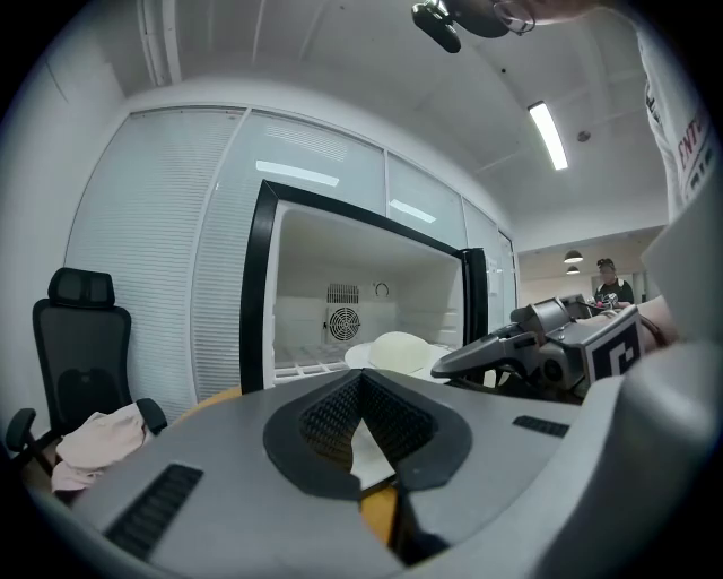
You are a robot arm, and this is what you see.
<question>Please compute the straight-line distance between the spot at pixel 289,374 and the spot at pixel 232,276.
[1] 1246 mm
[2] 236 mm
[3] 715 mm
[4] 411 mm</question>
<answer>[3]</answer>
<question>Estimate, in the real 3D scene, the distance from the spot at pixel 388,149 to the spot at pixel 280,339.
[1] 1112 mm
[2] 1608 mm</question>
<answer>[2]</answer>
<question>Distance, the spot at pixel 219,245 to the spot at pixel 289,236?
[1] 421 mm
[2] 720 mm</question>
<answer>[2]</answer>
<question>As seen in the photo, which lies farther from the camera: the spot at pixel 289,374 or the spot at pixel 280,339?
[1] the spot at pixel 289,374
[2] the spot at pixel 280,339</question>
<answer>[2]</answer>
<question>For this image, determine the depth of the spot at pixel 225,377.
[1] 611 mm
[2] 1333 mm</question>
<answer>[1]</answer>
